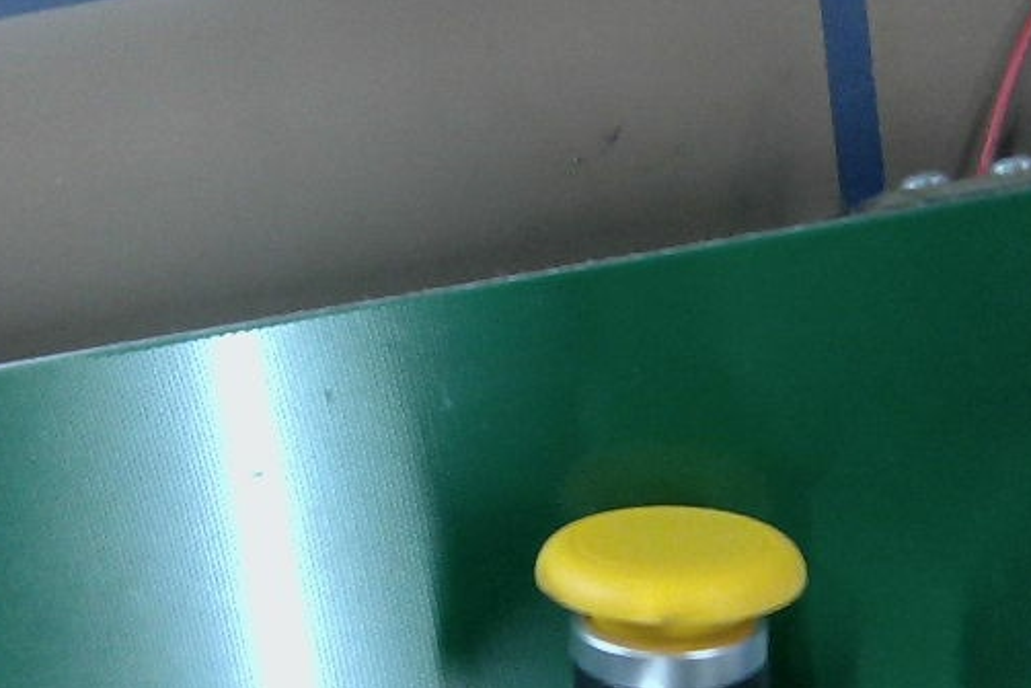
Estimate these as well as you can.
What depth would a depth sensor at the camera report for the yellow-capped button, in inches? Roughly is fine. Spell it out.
five inches
